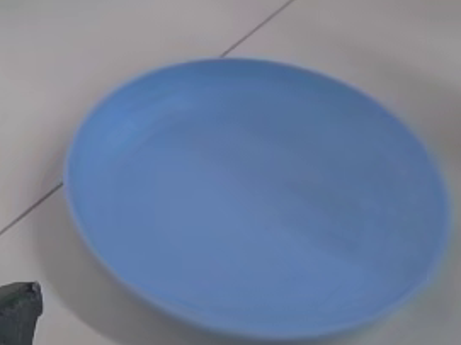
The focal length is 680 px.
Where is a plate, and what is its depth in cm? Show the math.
Location: (252, 194)
Edge pixels: (70, 153), (445, 246)
Span in pixels = sqrt((445 - 70)^2 + (246 - 153)^2) = 386 px
True span: about 19.0 cm
Depth = focal length * true span / span in pixels = 680 * 19.0 / 386 = 33.5 cm
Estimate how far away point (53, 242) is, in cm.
33.3
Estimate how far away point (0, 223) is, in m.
0.338
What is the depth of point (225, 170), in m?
0.368
